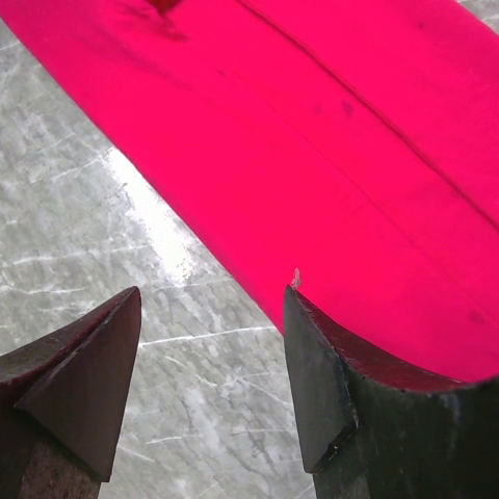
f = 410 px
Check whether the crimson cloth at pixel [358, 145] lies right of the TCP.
yes

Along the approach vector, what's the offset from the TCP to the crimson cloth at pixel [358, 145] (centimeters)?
16.2 centimeters along the approach axis.

